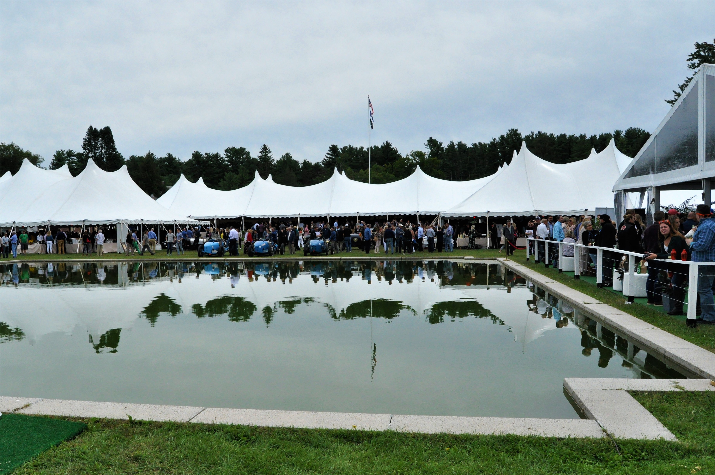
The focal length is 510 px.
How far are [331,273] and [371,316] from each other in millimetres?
7479

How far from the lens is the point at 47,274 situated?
1770cm

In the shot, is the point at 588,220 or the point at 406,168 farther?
the point at 406,168

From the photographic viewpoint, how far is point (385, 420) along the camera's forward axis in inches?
157

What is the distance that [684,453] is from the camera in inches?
133

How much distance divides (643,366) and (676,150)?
9.04 metres

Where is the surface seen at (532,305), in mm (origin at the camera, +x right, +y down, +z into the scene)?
(3316, 1279, 9711)

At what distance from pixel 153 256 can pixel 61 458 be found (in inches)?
929

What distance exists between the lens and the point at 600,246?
11055 mm

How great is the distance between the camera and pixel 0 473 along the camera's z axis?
3.29 metres

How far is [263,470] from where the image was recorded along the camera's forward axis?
327 cm

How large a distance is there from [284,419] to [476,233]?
23.8 m

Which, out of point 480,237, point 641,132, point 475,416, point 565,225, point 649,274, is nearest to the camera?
point 475,416

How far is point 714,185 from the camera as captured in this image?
11.5m

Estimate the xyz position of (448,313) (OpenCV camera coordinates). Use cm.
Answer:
(160, 133, 905)

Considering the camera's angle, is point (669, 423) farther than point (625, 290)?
No

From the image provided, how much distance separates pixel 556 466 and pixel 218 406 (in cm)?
295

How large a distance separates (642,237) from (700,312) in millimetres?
6984

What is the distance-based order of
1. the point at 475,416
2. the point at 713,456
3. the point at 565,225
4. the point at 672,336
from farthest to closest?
1. the point at 565,225
2. the point at 672,336
3. the point at 475,416
4. the point at 713,456

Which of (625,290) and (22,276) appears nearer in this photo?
(625,290)

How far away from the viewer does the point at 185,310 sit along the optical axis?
9.83m

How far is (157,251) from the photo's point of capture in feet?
96.4

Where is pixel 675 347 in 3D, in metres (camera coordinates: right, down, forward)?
(3.70, 1.28, 5.97)
